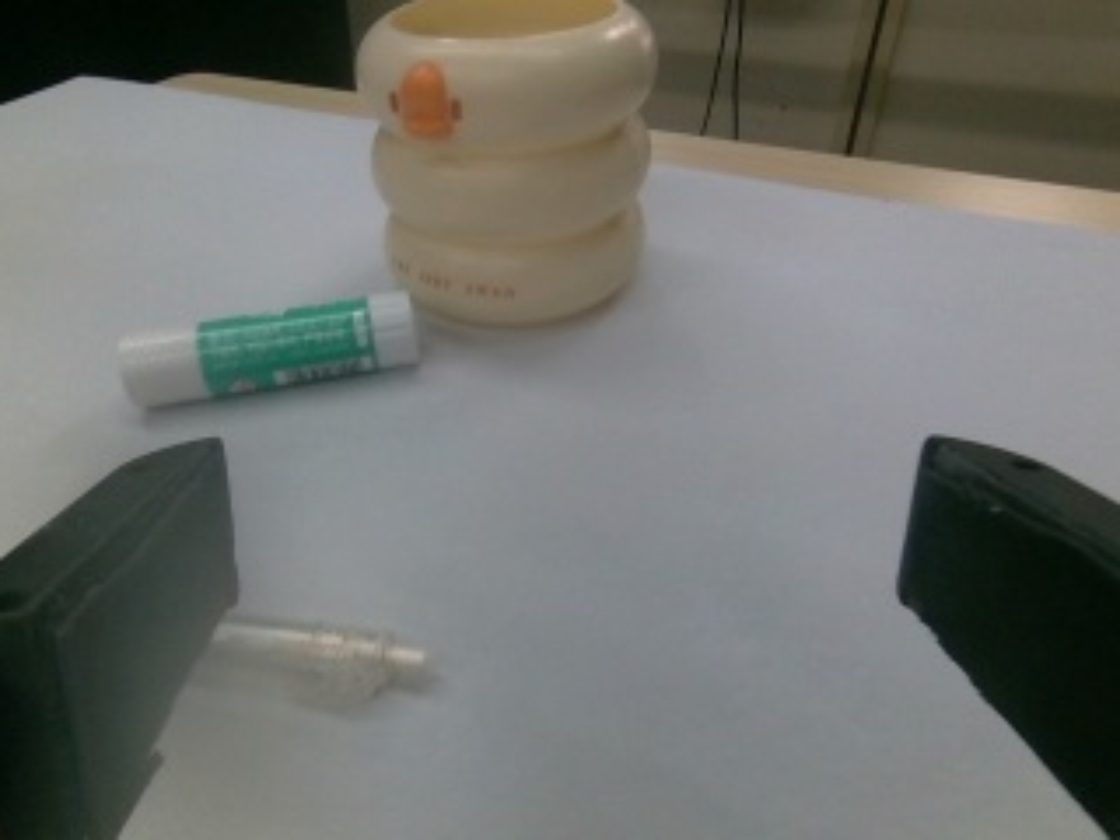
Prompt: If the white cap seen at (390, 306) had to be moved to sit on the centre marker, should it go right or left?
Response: Right

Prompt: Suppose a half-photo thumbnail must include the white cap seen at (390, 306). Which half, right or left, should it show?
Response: Left

